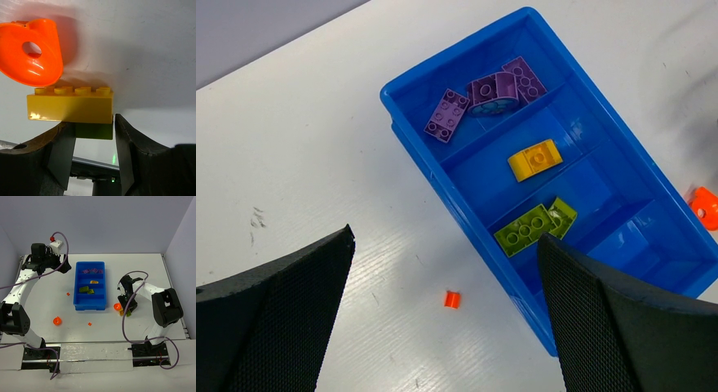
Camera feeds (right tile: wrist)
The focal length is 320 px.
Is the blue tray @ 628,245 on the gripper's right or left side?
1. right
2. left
1
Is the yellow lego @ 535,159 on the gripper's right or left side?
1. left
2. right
2
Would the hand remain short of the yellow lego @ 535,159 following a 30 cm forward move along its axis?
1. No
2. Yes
1
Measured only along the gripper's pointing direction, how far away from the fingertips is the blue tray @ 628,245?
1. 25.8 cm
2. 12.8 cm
2
